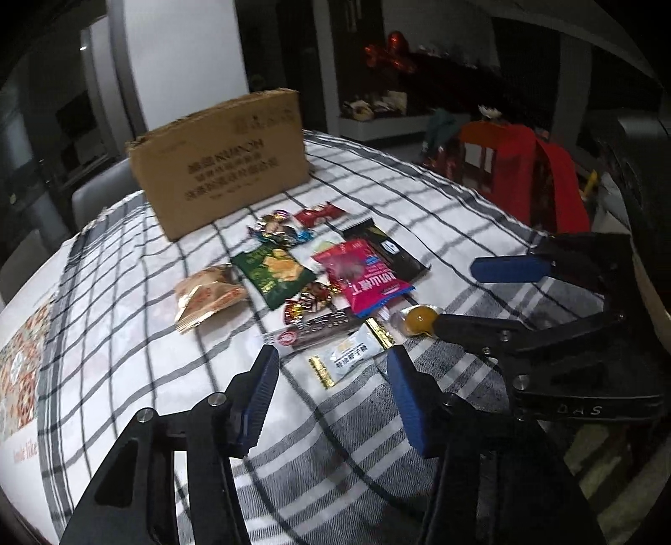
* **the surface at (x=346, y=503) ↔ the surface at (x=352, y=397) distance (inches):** 3
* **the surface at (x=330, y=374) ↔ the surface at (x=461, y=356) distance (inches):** 4
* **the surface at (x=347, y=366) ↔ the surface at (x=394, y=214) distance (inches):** 8
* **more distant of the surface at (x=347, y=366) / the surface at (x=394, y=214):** surface at (x=394, y=214)
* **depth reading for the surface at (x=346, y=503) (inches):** 4
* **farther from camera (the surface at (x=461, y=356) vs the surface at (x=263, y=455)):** surface at (x=461, y=356)
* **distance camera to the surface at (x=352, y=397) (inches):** 6
